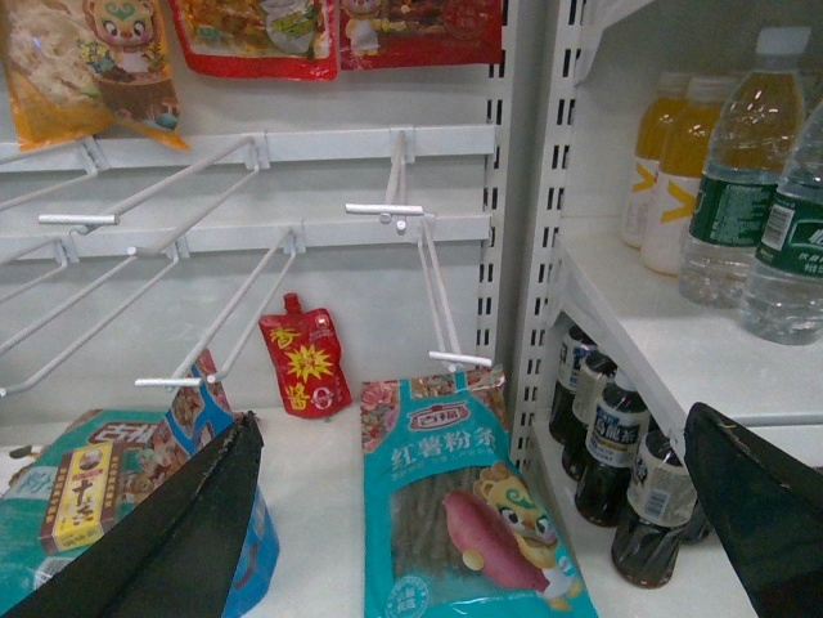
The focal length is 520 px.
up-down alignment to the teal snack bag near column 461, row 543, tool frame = 35.0 cm down
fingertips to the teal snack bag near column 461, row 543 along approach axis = 23.2 cm
